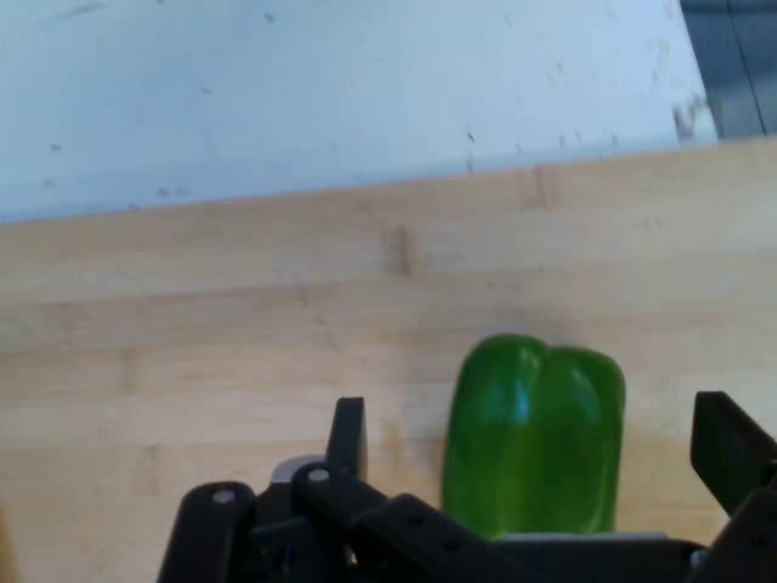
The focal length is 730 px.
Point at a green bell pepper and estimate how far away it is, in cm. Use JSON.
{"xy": [536, 428], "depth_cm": 28.3}
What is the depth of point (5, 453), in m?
0.372
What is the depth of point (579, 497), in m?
0.279
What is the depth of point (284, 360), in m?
0.342
